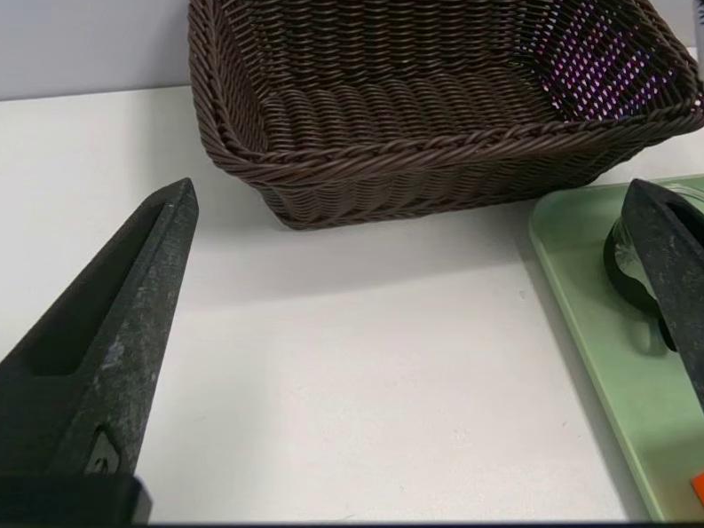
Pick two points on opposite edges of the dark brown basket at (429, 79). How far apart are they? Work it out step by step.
Physical size ≈ 29.9 cm
Edges: (195, 102), (681, 45)
Apparent size = √((681 − 195)² + (102 − 45)²) = 489 px
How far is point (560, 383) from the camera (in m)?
0.322
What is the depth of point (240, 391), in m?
0.312
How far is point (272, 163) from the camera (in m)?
0.285
